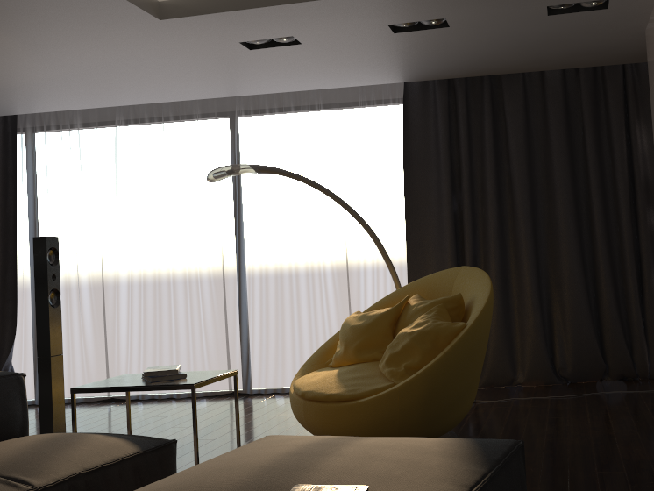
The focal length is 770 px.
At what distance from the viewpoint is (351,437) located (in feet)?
8.97

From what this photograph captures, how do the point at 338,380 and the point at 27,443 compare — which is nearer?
the point at 27,443

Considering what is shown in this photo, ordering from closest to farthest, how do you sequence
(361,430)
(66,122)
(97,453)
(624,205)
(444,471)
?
(444,471), (97,453), (361,430), (624,205), (66,122)

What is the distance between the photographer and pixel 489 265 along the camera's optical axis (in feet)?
20.0

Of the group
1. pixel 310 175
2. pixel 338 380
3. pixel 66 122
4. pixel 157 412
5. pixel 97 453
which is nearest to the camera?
pixel 97 453

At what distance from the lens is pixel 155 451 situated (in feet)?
10.1

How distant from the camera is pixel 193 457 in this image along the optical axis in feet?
15.1

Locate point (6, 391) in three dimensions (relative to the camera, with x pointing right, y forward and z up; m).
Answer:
(-1.34, 3.48, -0.62)

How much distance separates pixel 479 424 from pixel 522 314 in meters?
1.52

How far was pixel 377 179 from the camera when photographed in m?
6.65

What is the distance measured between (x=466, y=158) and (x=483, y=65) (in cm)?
79

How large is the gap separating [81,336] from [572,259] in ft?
14.2

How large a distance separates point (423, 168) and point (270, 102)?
157 cm

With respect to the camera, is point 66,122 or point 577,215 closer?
point 577,215

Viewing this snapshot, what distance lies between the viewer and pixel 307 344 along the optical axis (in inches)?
266

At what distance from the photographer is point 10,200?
7201 millimetres

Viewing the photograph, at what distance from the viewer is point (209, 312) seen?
22.7ft

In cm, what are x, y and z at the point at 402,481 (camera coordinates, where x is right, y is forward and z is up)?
(21, 213, -65)

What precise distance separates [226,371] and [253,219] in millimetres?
3129

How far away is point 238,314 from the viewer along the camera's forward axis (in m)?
6.86

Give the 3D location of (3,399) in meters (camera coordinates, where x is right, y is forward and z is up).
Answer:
(-1.34, 3.45, -0.64)

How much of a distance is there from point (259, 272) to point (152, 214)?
1.10 meters

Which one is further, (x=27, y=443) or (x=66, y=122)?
(x=66, y=122)
